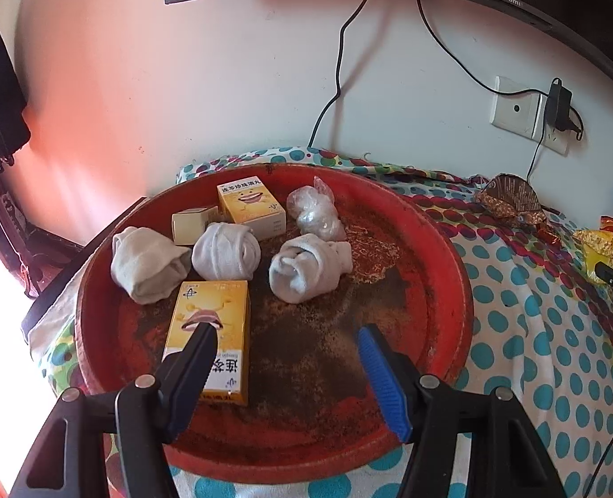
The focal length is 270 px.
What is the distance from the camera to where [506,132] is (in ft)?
1.082

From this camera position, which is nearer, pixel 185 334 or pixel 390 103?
pixel 185 334

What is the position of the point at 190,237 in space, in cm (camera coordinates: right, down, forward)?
(-9.9, -1.0, 21.8)

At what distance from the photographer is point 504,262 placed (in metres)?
0.250

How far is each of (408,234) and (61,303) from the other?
1.925 feet

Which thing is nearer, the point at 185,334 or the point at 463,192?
the point at 185,334

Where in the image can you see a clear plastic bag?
(314,213)

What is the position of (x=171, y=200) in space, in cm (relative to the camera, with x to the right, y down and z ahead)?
(-15.4, -5.6, 28.2)

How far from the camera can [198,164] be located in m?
0.549

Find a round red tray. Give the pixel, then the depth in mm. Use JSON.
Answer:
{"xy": [447, 293], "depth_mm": 201}

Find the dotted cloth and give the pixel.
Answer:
(537, 369)

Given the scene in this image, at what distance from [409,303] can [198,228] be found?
7.44 inches

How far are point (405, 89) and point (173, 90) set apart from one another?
44.0cm

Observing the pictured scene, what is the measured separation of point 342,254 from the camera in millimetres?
227

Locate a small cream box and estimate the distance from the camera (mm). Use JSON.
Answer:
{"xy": [191, 224], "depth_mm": 217}

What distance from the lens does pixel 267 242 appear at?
10.65 inches

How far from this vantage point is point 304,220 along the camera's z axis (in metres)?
0.258

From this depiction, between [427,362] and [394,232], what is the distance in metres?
0.150

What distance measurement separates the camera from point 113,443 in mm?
111

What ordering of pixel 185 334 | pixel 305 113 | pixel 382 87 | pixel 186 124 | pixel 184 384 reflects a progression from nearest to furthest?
pixel 184 384, pixel 185 334, pixel 382 87, pixel 305 113, pixel 186 124

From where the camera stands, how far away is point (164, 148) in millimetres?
543
